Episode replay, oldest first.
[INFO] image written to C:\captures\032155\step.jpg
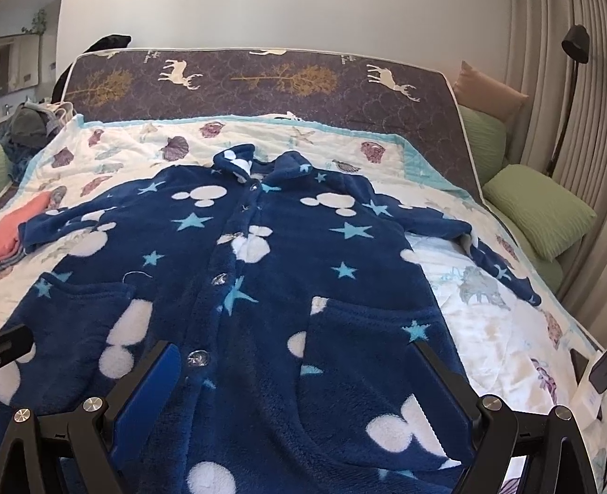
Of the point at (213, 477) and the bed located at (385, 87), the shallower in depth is the point at (213, 477).
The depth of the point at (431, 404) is 7.9 cm.
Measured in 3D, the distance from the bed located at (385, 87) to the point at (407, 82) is 13.6 cm.
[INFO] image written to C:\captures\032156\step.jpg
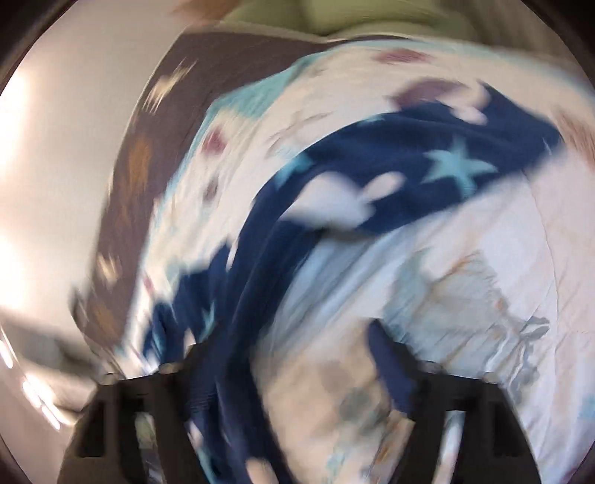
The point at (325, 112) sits 24.9 cm from the camera.
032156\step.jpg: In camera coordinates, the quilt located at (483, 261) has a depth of 8.8 cm.
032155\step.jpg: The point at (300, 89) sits 107.1 cm from the camera.
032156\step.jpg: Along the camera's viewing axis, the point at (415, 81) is 18.7 cm out.
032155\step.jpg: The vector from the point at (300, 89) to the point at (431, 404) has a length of 121.4 cm.
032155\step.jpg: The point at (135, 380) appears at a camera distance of 7.3 cm.
